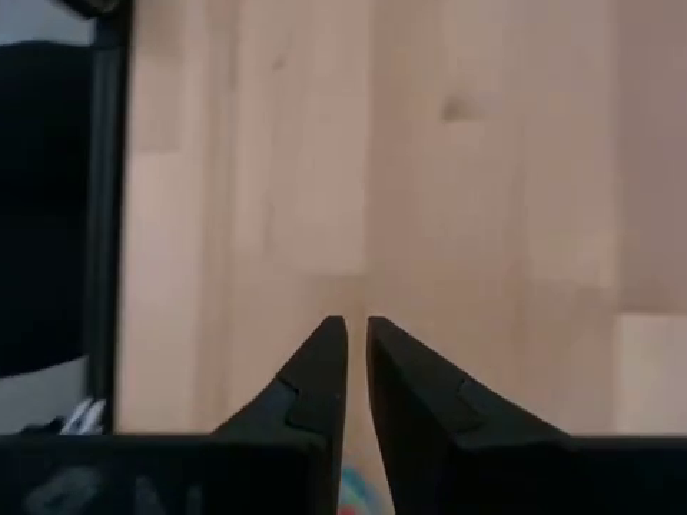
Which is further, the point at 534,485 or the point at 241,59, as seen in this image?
the point at 241,59

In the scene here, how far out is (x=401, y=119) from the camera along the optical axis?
0.970 feet

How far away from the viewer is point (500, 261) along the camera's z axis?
0.913ft

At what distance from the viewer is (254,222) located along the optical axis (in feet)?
1.040

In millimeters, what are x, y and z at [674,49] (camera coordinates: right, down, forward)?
(181, -114, 261)

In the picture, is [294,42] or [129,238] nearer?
[294,42]

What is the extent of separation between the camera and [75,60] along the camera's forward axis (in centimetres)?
38.4

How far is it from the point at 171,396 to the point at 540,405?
24.4cm

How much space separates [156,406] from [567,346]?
276 millimetres

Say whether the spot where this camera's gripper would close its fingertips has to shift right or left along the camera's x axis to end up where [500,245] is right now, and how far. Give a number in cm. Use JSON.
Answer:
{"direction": "right", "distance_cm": 8.8}

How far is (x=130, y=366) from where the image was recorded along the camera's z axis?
336 millimetres

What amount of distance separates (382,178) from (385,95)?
0.054 meters

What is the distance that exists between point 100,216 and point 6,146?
17.2 centimetres

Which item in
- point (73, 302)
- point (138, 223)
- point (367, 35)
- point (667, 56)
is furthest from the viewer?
point (73, 302)

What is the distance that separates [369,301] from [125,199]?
0.203m

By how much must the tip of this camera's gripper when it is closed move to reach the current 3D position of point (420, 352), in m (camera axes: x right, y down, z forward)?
(0.009, -0.001, -0.028)

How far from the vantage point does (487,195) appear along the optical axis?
11.07 inches

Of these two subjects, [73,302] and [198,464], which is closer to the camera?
[198,464]

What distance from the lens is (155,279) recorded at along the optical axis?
0.334 meters

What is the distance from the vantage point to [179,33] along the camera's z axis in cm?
33.8

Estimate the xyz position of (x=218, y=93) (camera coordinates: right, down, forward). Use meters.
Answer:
(-0.091, -0.118, 0.328)

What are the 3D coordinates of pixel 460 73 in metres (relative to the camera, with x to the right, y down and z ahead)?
(0.072, -0.114, 0.288)

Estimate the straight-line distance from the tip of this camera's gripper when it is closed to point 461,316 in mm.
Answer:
185

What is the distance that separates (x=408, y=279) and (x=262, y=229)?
0.104 metres

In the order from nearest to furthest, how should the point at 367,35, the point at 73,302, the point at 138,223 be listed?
the point at 367,35
the point at 138,223
the point at 73,302

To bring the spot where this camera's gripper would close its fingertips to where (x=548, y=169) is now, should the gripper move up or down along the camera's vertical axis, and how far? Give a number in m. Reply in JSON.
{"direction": "up", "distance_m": 0.069}

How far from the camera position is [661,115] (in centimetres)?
26.1
